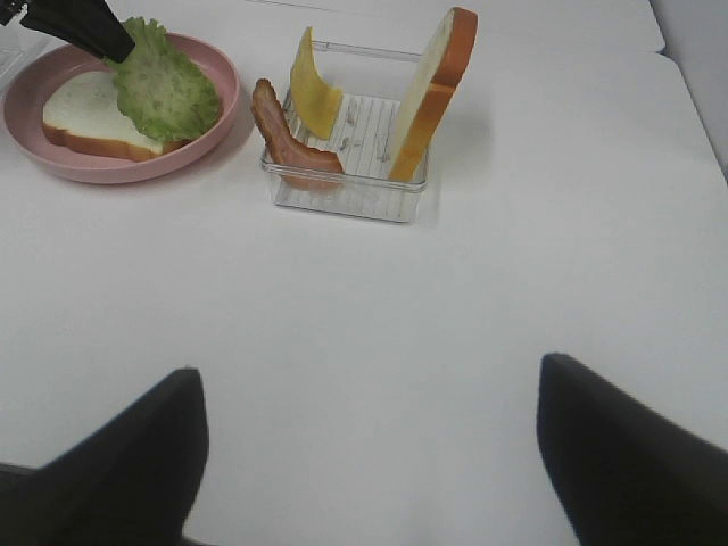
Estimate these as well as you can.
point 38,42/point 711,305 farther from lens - point 38,42
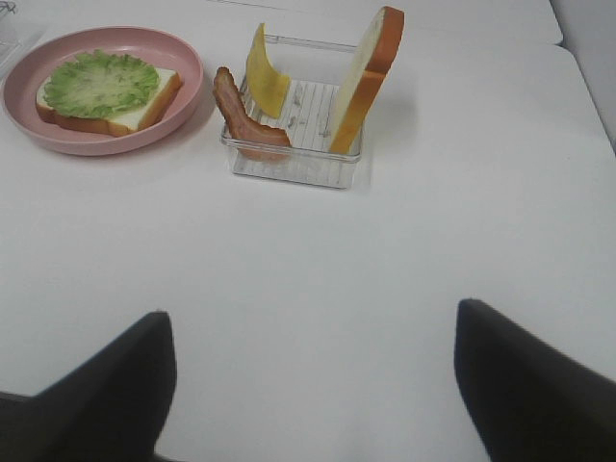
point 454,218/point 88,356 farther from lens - point 454,218
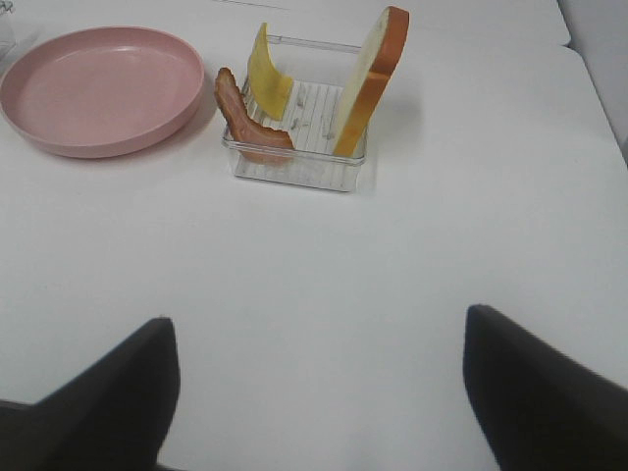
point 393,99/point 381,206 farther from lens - point 393,99
